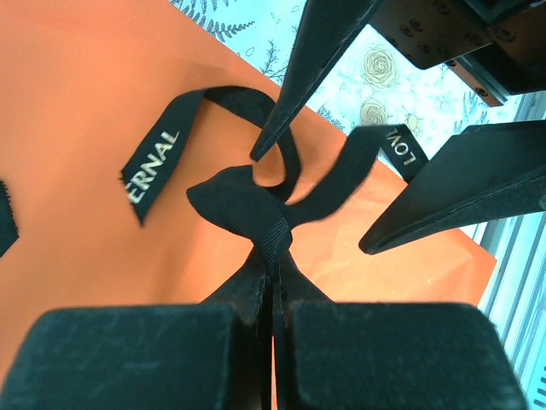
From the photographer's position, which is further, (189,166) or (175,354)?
(189,166)

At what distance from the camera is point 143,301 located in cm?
18.9

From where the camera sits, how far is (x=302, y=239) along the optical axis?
0.215m

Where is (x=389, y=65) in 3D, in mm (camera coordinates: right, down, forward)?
(99, -116, 274)

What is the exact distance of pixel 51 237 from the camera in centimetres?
17.1

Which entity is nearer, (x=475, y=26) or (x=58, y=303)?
(x=475, y=26)

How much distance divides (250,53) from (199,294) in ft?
0.556

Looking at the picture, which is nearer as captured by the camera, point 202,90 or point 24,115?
point 24,115

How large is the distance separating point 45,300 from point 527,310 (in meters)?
0.399

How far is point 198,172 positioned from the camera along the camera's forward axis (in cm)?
19.8

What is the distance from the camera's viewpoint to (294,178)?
20.8cm

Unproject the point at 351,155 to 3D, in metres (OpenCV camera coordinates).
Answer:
(0.053, -0.032, 0.217)

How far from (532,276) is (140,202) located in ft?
1.195

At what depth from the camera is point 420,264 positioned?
23.8cm

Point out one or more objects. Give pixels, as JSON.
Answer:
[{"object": "black ribbon", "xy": [256, 205]}]

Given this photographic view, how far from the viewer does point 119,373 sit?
0.097 ft

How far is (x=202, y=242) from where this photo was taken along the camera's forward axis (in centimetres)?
19.9

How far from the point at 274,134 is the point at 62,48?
0.412 ft
